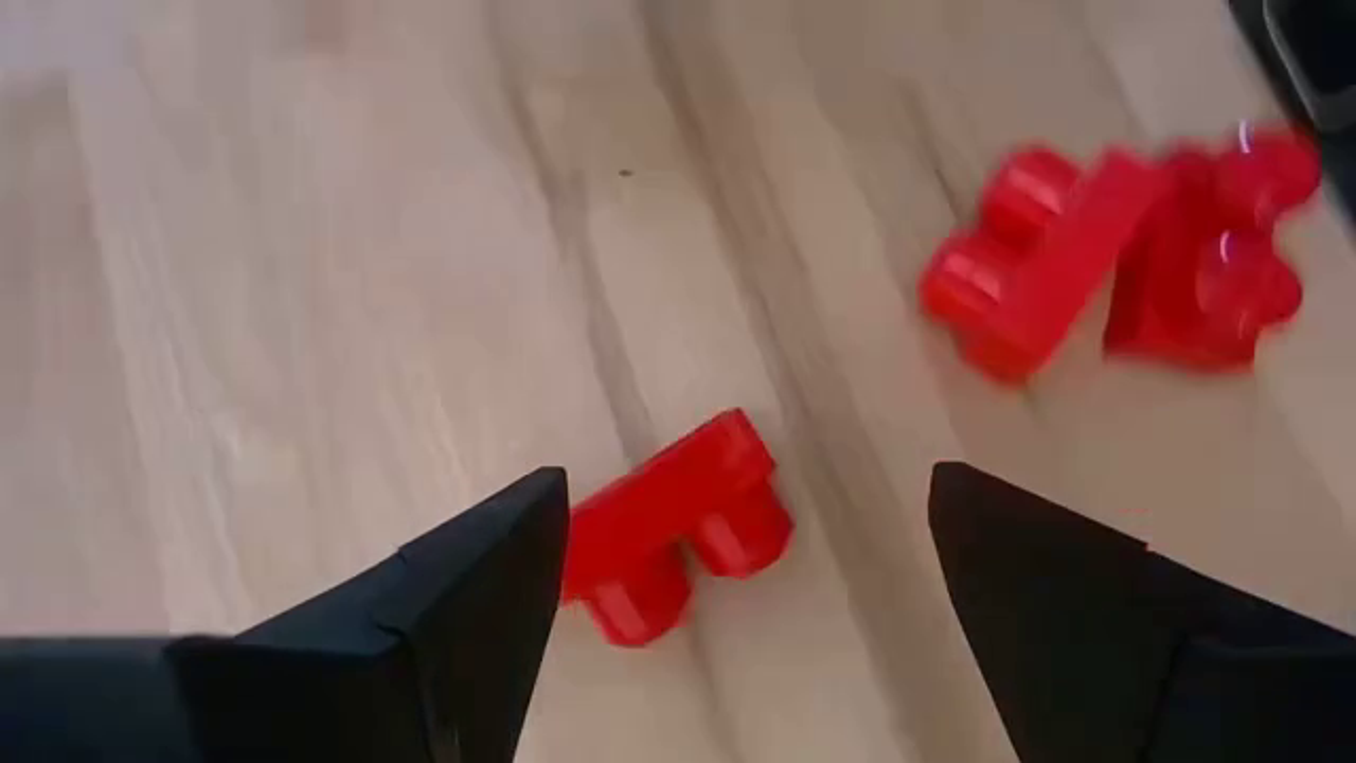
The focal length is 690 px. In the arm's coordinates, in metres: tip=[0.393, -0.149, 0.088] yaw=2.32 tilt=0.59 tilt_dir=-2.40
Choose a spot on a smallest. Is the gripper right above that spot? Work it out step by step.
Smallest: pixel (679, 526)
Going straight down, the gripper lands at: (722, 528)
Error right in the image ≈ -0.011 m
Error up in the image ≈ 0.001 m
Image right, in the arm's axes = (cos(yaw), sin(yaw)) = (cos(2.32), sin(2.32)) = (-0.681, 0.732)
Image up, in the arm's axes = (-sin(yaw), cos(yaw)) = (-0.732, -0.681)
Move = error right × image right + error up × image up = -0.011 × (-0.681, 0.732) + 0.001 × (-0.732, -0.681) = (0.007, -0.009) m
New position = tip + move = (0.393, -0.149) + (0.007, -0.009) = (0.400, -0.158) m
Length of the move = √(0.007² + (-0.009)²) = 0.011 m
Lined up (within 0.02 m)? 0.011 < 0.02, so yes
